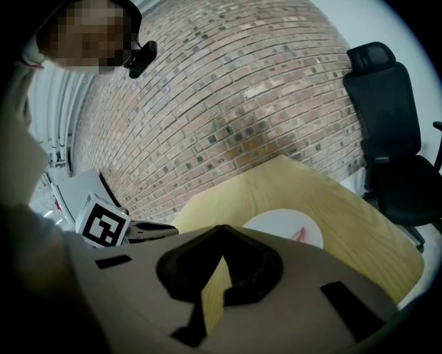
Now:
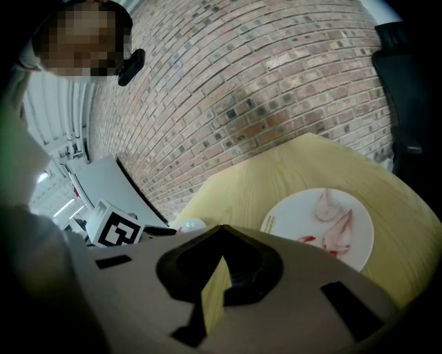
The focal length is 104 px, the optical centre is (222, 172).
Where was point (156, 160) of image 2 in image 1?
[140, 179]
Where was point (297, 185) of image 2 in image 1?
[264, 206]
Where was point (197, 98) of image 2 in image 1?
[182, 123]
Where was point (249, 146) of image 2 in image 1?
[228, 168]
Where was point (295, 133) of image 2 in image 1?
[269, 156]
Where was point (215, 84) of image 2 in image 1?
[198, 111]
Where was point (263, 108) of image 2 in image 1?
[240, 135]
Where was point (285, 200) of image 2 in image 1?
[252, 219]
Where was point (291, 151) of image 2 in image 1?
[264, 173]
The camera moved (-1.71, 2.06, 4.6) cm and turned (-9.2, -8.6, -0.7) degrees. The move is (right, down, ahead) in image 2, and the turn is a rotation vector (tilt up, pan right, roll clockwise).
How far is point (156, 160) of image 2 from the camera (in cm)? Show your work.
Match in image 1: (140, 179)
Lens distortion: too large to triangulate
Depth by eye ≈ 76.7 cm
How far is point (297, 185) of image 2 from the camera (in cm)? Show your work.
Match in image 1: (264, 206)
Lens distortion: too large to triangulate
Depth by eye ≈ 19.7 cm
